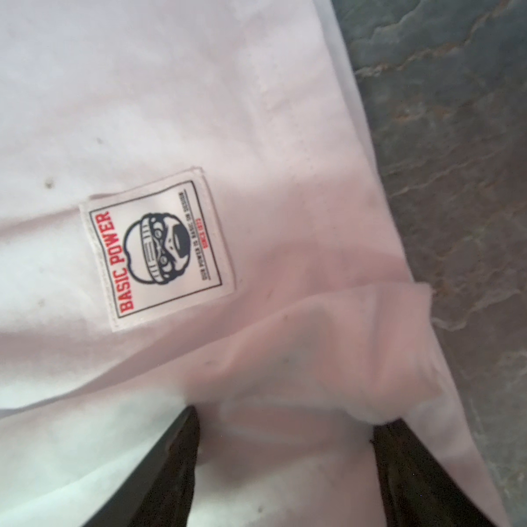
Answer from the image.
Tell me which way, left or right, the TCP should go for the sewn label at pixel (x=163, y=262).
Left, as far as I can tell.
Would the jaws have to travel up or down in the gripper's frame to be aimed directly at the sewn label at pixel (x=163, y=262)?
It's up in the gripper's frame.
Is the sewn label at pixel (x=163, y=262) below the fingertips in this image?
No.
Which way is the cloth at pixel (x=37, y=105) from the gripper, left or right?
Left!
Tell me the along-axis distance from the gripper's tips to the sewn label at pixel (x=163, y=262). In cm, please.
2.3 cm.
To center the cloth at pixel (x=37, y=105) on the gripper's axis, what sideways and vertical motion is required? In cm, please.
Move 7.6 cm to the left and 8.6 cm up.
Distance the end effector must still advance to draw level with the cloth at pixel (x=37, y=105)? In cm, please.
About 4.3 cm, forward only.
